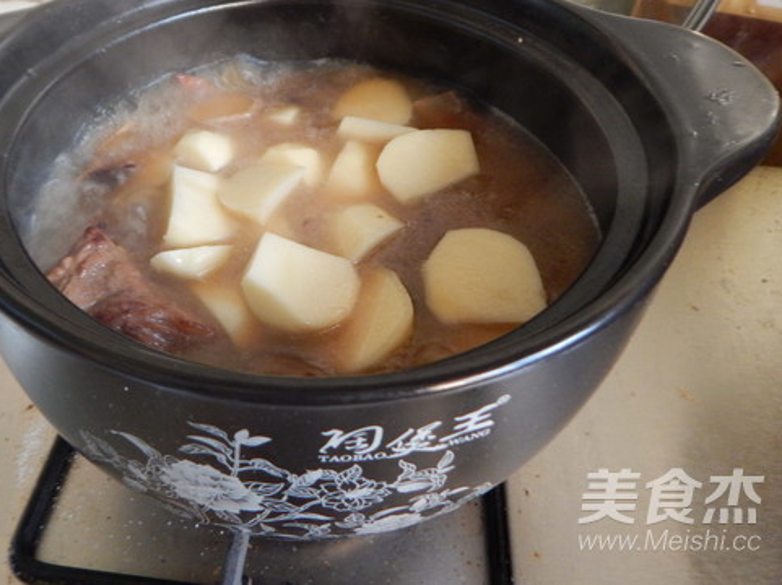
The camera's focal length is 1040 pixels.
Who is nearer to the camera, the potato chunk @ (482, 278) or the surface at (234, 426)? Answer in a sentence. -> Pretty sure it's the surface at (234, 426).
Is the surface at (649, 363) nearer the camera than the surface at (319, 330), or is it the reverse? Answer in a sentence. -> The surface at (319, 330) is nearer the lens.
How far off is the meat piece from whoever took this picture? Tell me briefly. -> 37.8 cm.
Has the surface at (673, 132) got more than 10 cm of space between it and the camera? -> yes
